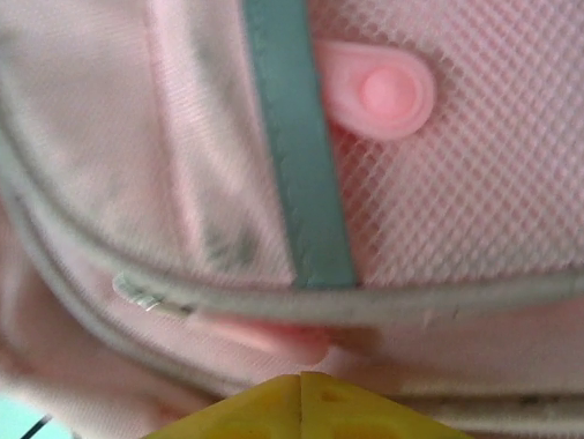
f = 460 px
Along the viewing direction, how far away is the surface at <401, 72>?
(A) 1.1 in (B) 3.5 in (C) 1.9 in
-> B
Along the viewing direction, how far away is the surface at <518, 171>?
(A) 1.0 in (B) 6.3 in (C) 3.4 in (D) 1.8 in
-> C
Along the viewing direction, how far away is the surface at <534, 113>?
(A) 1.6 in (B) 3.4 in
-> B
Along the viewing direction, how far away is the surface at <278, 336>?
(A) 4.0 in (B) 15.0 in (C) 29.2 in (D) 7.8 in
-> A
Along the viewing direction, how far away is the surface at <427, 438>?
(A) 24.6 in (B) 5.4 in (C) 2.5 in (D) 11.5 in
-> C
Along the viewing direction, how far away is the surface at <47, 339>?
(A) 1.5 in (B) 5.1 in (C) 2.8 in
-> B
